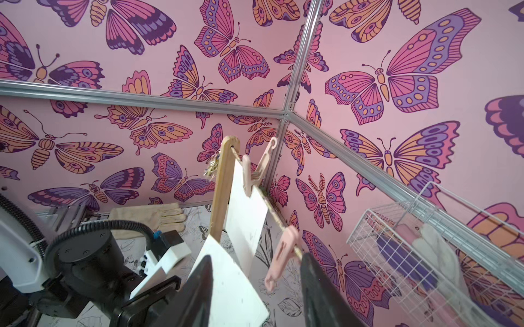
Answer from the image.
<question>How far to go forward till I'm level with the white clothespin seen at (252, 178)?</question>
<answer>Only counting the approach direction, the white clothespin seen at (252, 178) is forward of the fingertip plane by 0.129 m.</answer>
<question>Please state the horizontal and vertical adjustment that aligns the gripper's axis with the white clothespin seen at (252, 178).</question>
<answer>In the gripper's own frame, pointing the fingers straight at the white clothespin seen at (252, 178) calls for a shift of 0.008 m left and 0.031 m down.</answer>
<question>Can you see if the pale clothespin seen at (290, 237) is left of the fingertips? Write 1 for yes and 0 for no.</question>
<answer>0</answer>
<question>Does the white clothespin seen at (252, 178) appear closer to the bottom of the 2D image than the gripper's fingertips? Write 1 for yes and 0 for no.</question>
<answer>0.</answer>
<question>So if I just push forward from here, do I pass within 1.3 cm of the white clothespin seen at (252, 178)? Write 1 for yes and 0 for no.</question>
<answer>0</answer>
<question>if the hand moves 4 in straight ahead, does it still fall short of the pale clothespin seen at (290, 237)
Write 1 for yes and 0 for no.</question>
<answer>0</answer>
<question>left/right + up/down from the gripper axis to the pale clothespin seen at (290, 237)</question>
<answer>To line the gripper up with the pale clothespin seen at (290, 237) in its own frame, it should move 0.028 m right and 0.041 m down.</answer>
